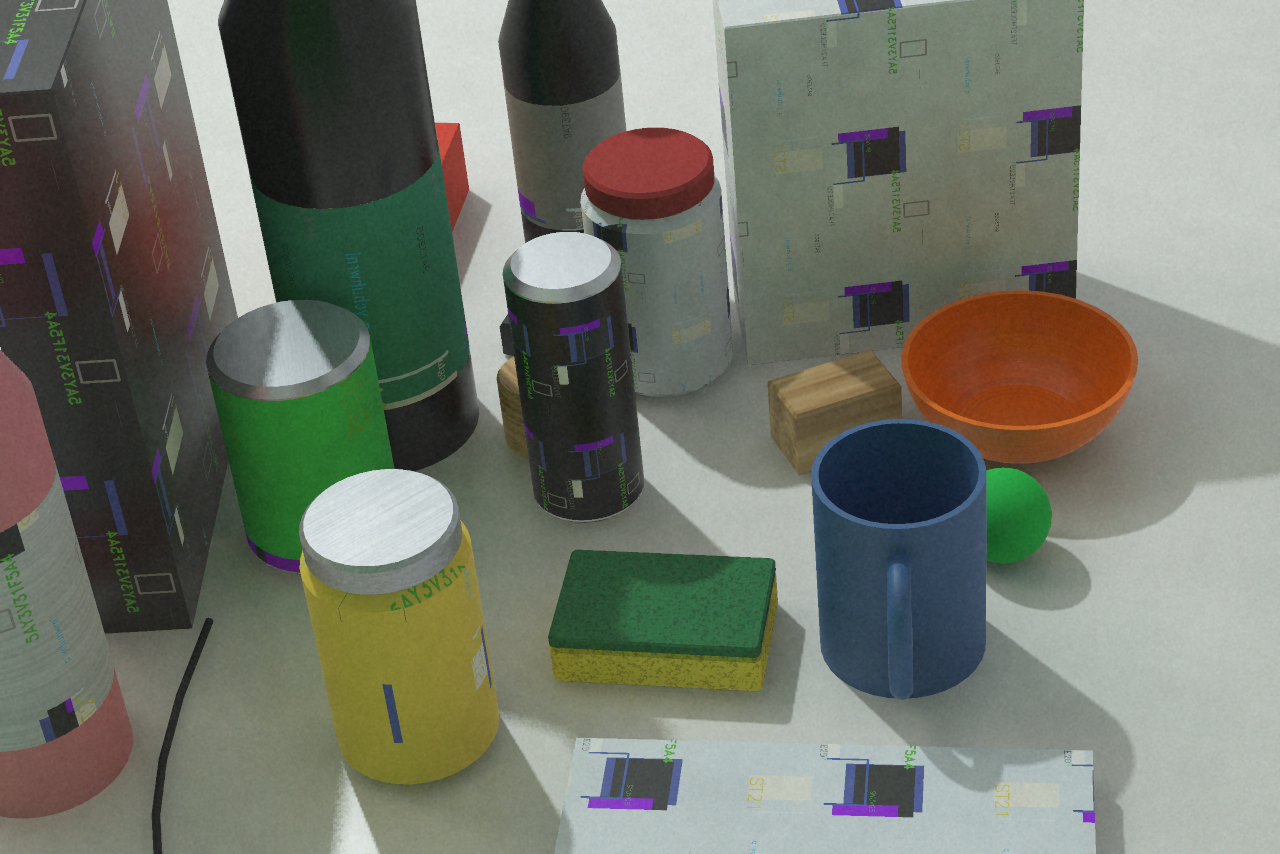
(1) distance from camera to the mug at pixel 900,575? Measure in centimeters.
Solution: Maybe 101.2 centimetres.
(2) is the ball at pixel 1014,515 further away than 300 centimetres from cam
Solution: No.
(3) Would the surface at 634,339 be farther from the viewpoint than the surface at 1235,808?
Solution: Yes.
(4) If you measured straight from the ball at pixel 1014,515 to the bowl at pixel 1020,372 with a ruler, what would you get? Measure in centimeters.
Solution: I get 14.2 centimetres.
(5) What's farther from the viewpoint: the bowl at pixel 1020,372 or the surface at 1086,112?
Solution: I think the surface at 1086,112.
(6) Tell me the distance from the viewpoint to the block at pixel 829,404. Measure in centimeters.
Solution: I'd say 118.0 centimetres.
